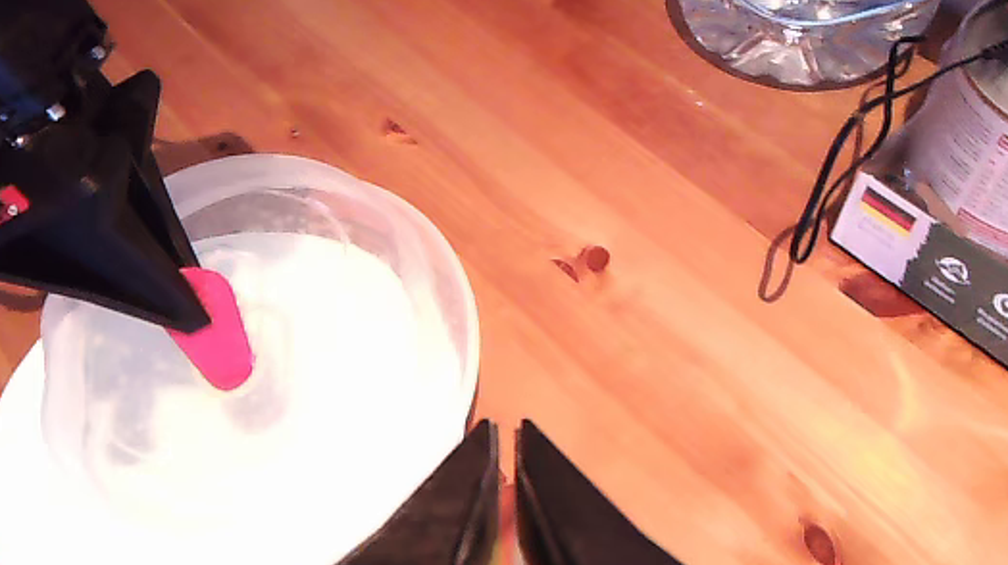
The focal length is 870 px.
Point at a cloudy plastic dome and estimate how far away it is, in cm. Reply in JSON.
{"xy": [335, 327], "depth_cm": 40.0}
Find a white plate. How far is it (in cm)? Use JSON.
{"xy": [77, 537], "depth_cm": 34.7}
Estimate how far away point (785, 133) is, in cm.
49.9
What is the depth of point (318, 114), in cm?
51.6
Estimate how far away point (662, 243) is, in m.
0.452
